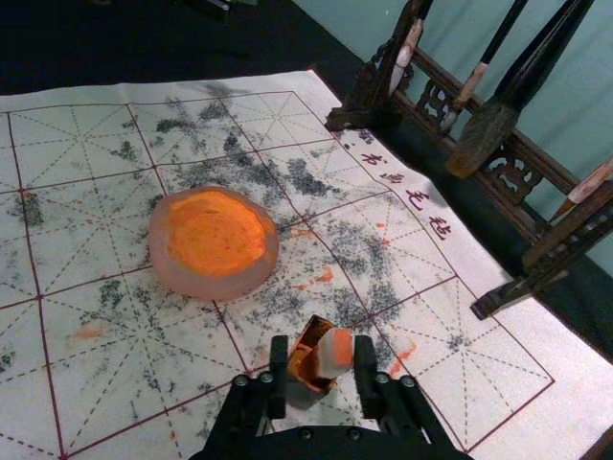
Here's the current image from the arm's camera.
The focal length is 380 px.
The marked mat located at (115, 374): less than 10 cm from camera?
No.
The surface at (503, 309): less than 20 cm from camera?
No.
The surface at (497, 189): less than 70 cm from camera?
Yes.
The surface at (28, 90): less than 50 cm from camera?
Yes.
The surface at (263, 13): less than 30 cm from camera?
No.
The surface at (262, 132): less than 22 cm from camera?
No.
